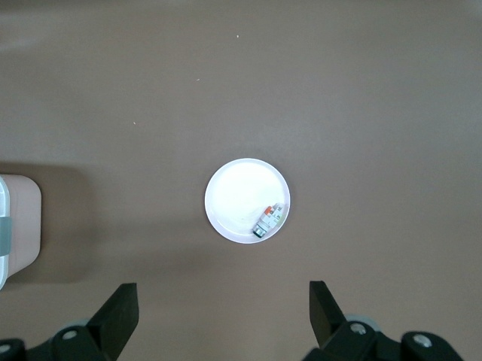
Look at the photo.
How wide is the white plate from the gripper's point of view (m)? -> 0.186 m
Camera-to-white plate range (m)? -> 0.641 m
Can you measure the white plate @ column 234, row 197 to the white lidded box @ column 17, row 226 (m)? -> 0.412 m
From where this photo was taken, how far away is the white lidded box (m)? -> 0.527 m
